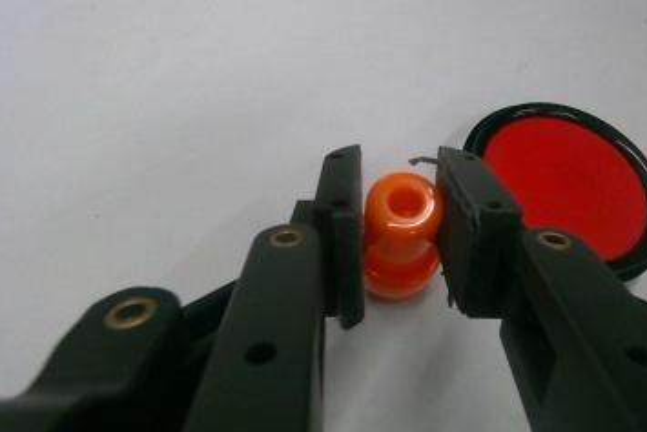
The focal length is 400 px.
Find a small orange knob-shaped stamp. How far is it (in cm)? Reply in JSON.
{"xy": [405, 205], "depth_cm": 10.4}
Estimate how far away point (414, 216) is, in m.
0.100
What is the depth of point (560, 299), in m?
0.062
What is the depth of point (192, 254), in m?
0.113
